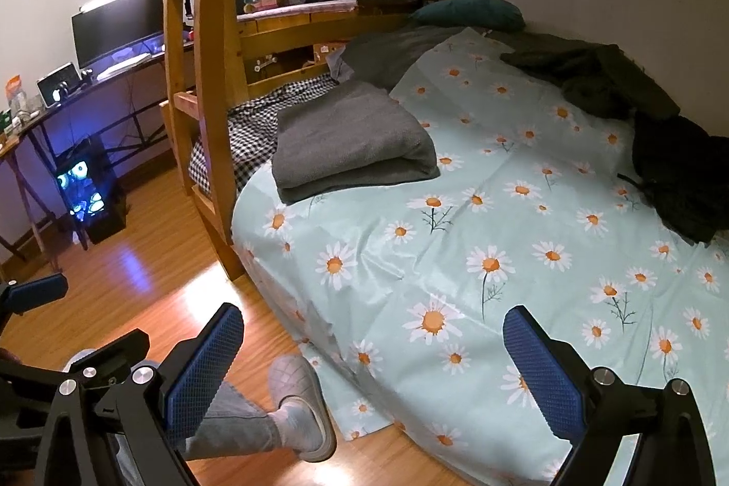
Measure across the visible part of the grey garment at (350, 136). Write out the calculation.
True size ~ 23.2 cm
Edge pixels: (277, 149), (419, 124)
Size in pixels = sqrt((419 - 277)**2 + (149 - 124)**2) = 144 px
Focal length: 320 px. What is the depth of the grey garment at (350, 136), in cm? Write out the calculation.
Depth = focal length * true size / size in pixels = 320 * 23.2 / 144 = 51.6 cm
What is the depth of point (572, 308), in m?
0.322
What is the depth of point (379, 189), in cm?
49.2
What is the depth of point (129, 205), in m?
1.341
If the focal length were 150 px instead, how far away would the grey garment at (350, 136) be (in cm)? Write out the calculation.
Depth = focal length * true size / size in pixels = 150 * 23.2 / 144 = 24.2 cm
